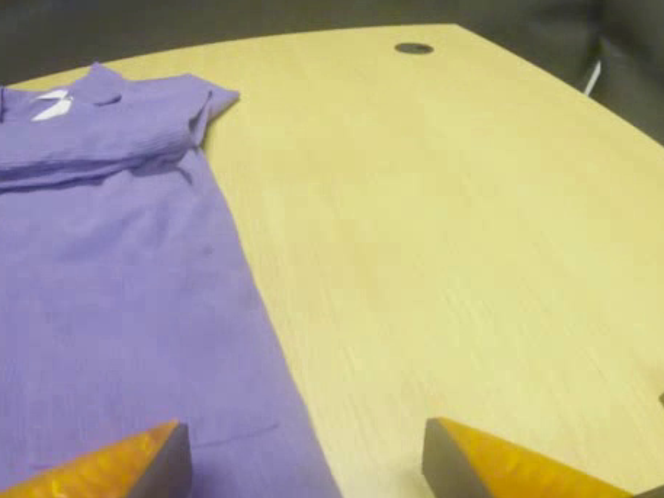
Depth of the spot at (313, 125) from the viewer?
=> Around 392 mm
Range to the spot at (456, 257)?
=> Around 263 mm
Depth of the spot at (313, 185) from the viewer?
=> Around 322 mm
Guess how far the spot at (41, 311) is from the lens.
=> Around 221 mm
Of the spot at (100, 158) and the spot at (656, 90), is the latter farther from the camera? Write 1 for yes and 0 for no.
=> 1
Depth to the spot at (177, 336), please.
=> Around 215 mm
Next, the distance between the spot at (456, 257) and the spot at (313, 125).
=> Around 202 mm
